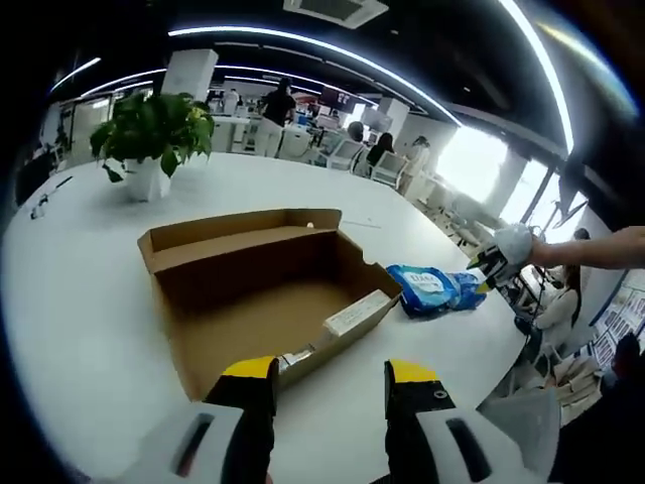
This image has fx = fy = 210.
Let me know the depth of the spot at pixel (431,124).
Roughly 4.06 m

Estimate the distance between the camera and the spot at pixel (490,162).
Roughly 3.09 m

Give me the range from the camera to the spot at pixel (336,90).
Roughly 2.34 m

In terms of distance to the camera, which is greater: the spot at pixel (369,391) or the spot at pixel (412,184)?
The spot at pixel (412,184)

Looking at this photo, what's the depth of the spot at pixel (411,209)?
Roughly 1.01 m

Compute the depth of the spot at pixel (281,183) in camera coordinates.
Roughly 0.70 m

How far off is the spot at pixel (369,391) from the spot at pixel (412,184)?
Roughly 3.88 m

